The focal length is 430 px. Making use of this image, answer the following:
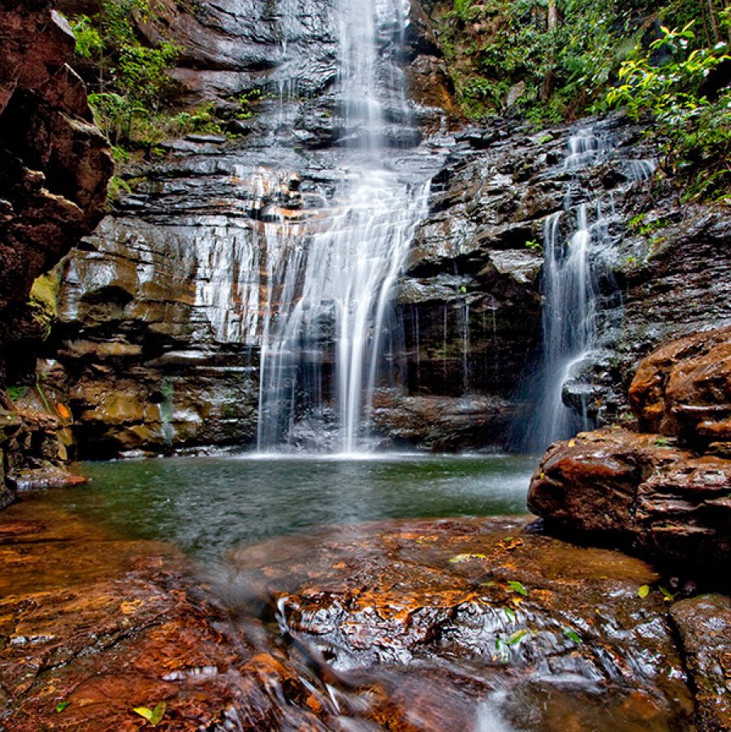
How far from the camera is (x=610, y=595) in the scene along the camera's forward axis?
228 centimetres

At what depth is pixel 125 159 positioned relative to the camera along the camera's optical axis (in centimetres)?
1388

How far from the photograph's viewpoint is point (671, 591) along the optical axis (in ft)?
7.48

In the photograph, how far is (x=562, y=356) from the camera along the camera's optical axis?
27.9 ft

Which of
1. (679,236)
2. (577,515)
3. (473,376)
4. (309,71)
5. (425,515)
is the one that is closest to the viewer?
(577,515)

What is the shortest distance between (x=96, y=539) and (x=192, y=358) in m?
7.32

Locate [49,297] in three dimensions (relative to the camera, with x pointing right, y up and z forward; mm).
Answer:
(-5945, 1285, 8078)

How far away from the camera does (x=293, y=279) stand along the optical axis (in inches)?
474

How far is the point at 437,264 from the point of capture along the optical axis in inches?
391

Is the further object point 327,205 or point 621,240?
point 327,205

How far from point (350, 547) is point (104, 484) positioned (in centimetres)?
480

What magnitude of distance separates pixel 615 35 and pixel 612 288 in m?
10.2

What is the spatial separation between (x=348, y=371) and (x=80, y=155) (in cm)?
672

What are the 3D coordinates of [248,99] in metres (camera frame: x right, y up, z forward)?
(-5.07, 11.58, 18.64)

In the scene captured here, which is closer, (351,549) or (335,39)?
(351,549)

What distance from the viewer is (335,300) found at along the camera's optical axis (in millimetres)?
11148

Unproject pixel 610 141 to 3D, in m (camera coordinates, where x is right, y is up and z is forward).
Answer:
(6.37, 5.83, 11.15)

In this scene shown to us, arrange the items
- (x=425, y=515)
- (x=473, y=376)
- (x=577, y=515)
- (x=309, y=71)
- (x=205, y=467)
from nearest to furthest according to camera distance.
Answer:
(x=577, y=515), (x=425, y=515), (x=205, y=467), (x=473, y=376), (x=309, y=71)

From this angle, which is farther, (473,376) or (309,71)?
(309,71)

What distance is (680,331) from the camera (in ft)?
20.0

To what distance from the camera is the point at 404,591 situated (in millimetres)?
2406

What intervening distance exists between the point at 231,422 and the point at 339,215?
7.30 m

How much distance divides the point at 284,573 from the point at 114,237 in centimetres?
1053
